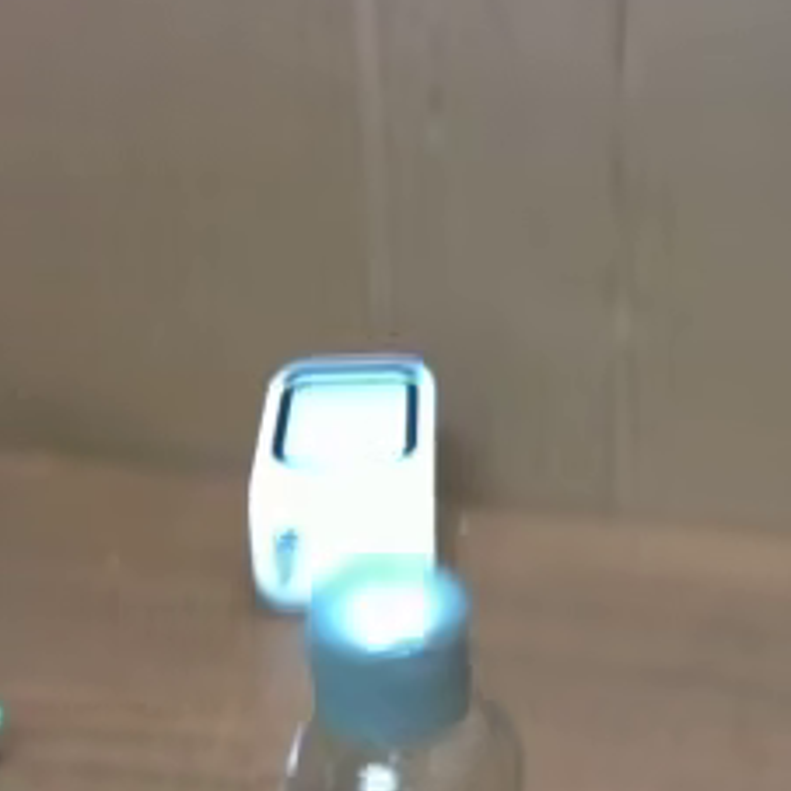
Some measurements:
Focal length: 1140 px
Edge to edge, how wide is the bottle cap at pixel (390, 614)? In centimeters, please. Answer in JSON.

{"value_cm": 2.9}

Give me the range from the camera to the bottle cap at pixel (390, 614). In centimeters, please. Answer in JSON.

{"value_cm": 20.8}

